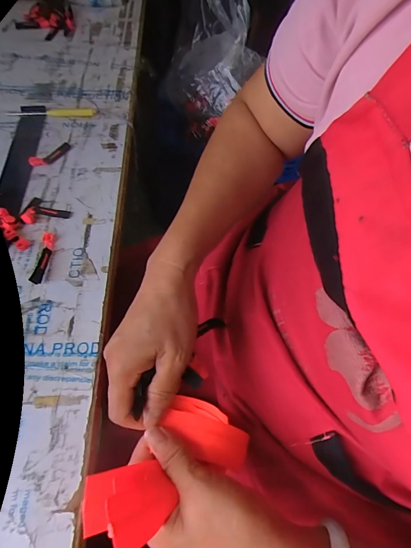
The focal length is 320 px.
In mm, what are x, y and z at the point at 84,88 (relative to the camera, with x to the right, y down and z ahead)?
(-213, -325, 553)

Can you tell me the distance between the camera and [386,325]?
16.1 cm

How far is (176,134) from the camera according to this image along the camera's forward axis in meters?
0.740

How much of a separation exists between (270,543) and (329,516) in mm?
118

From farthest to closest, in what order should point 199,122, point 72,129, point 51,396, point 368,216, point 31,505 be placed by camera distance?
point 199,122
point 72,129
point 51,396
point 31,505
point 368,216

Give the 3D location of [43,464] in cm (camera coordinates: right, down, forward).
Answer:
(-14.3, 16.8, 27.8)

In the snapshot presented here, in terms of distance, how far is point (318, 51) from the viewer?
0.689 ft

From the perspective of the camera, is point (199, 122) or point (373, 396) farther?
point (199, 122)

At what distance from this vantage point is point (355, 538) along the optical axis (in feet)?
0.891

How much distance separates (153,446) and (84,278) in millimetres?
210

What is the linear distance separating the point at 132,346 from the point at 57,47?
2.168ft

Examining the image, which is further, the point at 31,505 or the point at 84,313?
the point at 84,313

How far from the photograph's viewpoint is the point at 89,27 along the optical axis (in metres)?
0.656

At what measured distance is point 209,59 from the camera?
76.5 cm

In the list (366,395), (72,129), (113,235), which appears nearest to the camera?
(366,395)

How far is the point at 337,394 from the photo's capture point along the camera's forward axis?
233mm

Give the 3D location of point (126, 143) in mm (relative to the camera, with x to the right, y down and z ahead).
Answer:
(-124, -204, 495)

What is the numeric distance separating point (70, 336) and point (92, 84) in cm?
46.2

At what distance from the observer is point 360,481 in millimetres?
263

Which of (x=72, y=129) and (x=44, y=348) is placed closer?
(x=44, y=348)

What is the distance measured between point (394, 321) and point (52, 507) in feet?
0.981

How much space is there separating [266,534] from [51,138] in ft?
1.793

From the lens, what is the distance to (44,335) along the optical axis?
336mm
